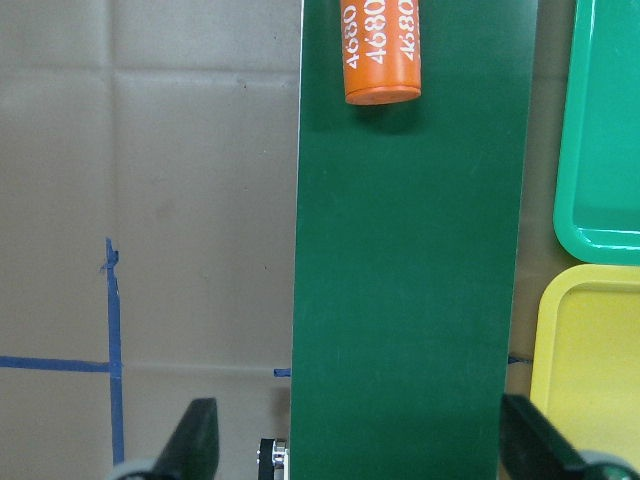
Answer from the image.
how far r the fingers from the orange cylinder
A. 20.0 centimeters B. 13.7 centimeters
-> A.
